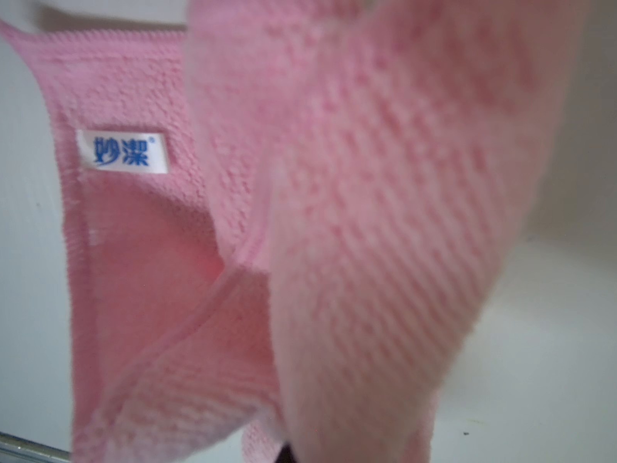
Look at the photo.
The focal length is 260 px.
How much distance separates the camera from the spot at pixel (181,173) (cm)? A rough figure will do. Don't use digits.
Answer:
Ten centimetres
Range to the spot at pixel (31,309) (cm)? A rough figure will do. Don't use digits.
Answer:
Fifteen centimetres
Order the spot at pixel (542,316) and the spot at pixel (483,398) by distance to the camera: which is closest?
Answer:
The spot at pixel (542,316)
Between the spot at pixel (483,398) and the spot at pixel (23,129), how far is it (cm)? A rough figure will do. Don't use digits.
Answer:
Twenty-four centimetres
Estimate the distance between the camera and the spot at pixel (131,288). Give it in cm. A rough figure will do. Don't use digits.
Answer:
Eleven centimetres
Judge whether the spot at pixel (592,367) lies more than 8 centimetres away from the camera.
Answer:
Yes
